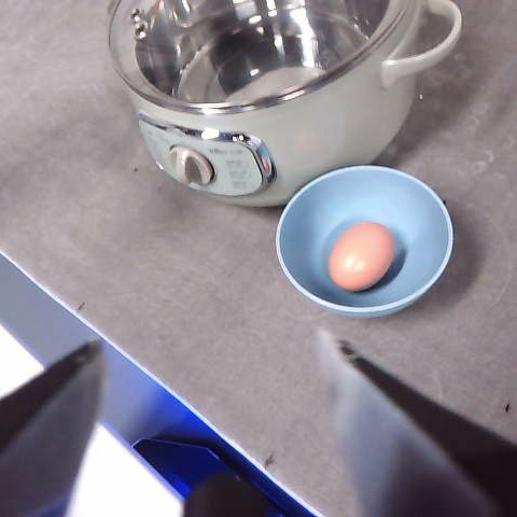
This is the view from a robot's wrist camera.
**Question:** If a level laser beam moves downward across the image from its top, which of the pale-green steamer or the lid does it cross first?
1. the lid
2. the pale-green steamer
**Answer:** 1.

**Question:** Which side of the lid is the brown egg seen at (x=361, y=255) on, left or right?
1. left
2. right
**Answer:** 2.

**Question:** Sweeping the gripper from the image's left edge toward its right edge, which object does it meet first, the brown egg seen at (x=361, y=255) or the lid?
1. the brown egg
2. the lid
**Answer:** 2.

